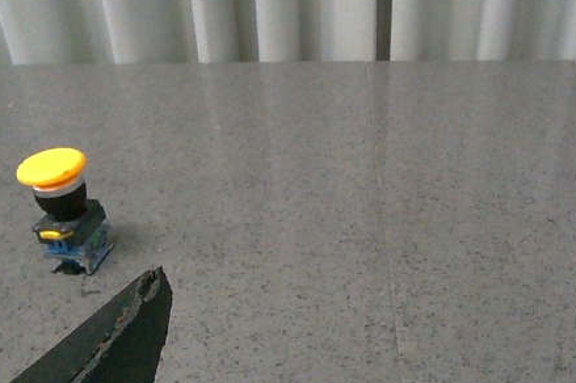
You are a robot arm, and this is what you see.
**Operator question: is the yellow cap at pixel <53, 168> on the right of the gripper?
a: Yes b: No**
b

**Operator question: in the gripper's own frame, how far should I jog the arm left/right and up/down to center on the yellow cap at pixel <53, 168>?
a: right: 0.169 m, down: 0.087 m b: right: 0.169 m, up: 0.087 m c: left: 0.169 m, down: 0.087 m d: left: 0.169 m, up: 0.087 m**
c

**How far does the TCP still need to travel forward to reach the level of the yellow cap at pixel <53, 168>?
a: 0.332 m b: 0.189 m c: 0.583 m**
b

